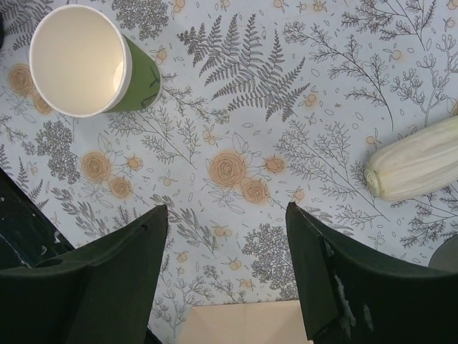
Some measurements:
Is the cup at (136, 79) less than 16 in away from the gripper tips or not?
yes
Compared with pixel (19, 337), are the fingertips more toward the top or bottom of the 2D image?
top
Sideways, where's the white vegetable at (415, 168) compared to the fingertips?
7 in to the right
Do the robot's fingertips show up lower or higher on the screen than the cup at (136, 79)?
lower
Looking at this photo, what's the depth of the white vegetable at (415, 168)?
10 in
